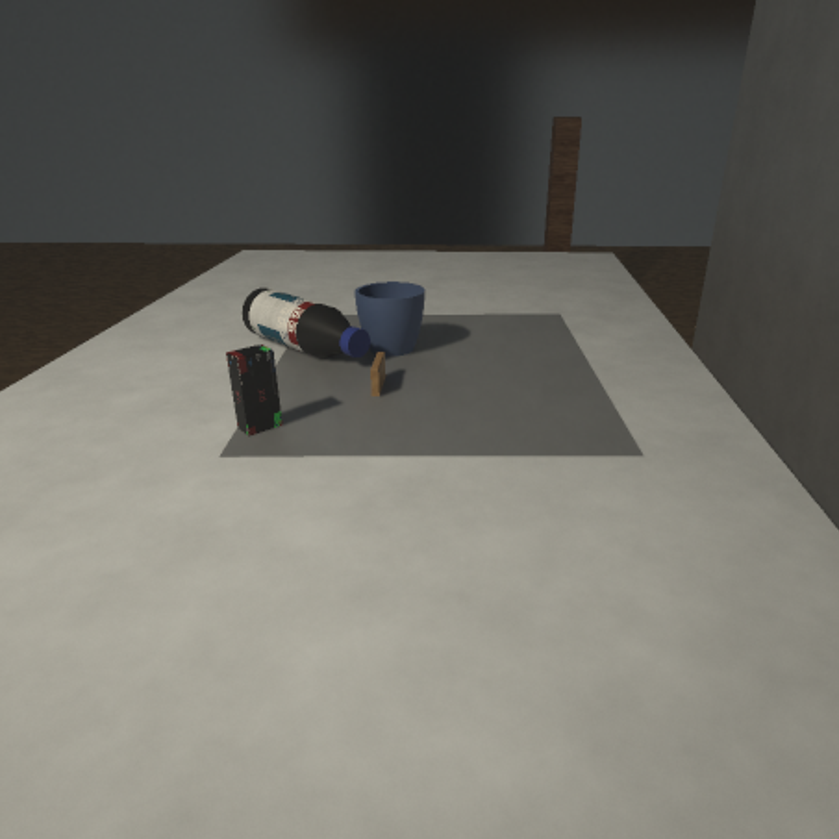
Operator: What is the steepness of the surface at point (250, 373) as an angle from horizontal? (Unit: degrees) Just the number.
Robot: 90
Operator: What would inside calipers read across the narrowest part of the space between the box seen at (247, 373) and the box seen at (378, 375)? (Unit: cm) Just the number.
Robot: 9.5
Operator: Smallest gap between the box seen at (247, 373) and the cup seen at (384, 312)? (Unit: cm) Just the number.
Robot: 16.7
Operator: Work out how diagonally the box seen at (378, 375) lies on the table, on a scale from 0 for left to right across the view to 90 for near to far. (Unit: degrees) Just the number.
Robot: 86
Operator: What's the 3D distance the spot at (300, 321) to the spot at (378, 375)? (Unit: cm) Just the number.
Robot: 13.5
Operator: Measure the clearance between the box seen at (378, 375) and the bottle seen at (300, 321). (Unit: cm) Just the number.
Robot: 3.0
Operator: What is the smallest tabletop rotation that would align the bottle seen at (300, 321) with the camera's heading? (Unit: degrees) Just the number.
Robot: 45
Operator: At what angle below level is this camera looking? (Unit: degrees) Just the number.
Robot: 25
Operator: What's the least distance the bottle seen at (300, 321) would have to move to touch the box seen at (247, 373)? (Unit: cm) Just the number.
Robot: 12.2
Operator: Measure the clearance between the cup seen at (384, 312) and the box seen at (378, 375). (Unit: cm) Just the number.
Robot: 5.0
